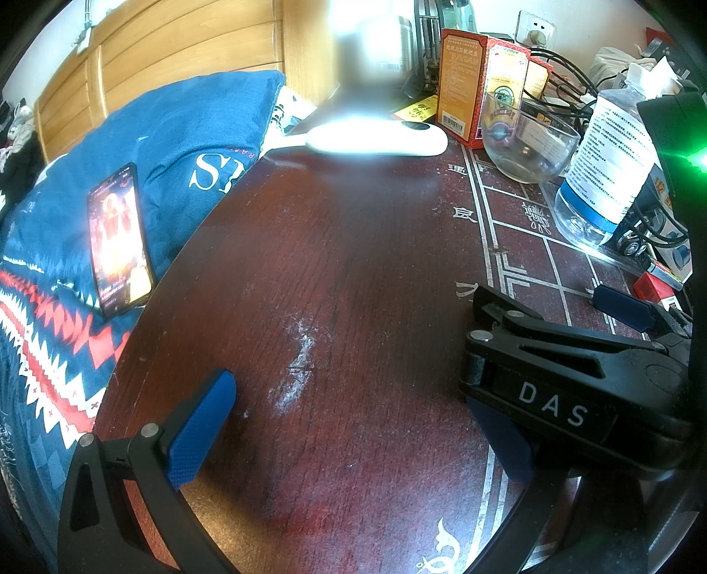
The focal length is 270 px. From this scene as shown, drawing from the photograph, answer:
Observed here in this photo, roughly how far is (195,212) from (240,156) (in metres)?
0.189

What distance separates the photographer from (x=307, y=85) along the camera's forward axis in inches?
95.28

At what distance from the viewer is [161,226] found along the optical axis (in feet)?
1.137

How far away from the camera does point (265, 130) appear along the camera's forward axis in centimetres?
63.1

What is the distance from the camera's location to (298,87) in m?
2.426

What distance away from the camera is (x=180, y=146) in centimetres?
38.2

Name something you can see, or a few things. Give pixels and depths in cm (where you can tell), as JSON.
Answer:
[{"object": "blue garment", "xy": [177, 146], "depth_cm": 38.1}, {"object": "phone", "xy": [117, 247]}]

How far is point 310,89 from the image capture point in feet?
8.077

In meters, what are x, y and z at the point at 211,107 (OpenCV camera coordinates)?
(-0.321, -0.431, 0.459)

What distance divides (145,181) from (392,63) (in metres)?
2.689

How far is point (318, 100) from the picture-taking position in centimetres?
254.2

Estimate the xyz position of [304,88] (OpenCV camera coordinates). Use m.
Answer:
(-0.528, -2.360, 2.443)

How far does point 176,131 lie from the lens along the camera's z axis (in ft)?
1.272
